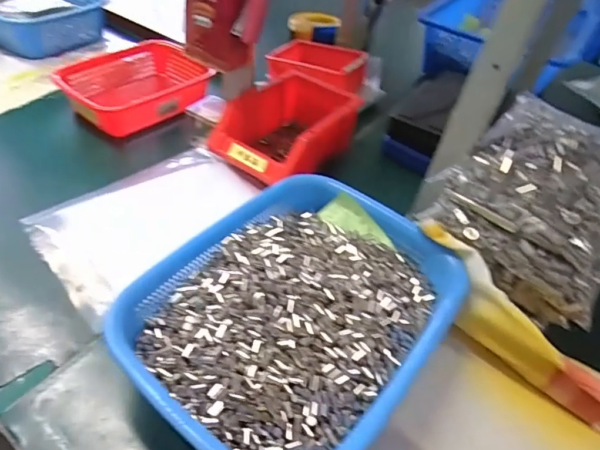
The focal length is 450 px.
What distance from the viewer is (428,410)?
1.264ft

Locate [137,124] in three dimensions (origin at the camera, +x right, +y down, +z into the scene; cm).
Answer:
(-23.2, -14.4, 61.9)

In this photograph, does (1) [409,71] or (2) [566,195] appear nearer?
(2) [566,195]

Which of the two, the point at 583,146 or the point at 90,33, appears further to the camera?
the point at 90,33

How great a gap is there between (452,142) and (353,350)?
241 millimetres

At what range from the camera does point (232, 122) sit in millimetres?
566

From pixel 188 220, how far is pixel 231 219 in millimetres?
101

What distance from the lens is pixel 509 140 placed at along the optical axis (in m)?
0.469

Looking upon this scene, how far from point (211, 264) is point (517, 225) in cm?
27.8

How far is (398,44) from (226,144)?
1.553 feet

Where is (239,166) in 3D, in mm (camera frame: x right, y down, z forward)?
(-76, -73, 550)

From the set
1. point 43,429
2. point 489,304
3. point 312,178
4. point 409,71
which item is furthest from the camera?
point 409,71

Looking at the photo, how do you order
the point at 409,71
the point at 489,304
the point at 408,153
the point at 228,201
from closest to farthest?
the point at 489,304, the point at 228,201, the point at 408,153, the point at 409,71

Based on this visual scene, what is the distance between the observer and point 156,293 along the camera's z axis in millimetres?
364

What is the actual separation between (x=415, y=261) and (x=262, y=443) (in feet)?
0.777

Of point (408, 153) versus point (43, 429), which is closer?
point (43, 429)

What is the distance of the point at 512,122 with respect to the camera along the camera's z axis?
505 mm

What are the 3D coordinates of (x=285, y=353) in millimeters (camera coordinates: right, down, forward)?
(-11, 98, 341)

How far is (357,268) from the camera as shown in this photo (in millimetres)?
423

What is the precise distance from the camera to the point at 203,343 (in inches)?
13.42

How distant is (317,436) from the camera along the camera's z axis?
316mm

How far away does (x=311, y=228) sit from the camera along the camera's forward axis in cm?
45.1

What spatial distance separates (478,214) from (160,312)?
30.0cm
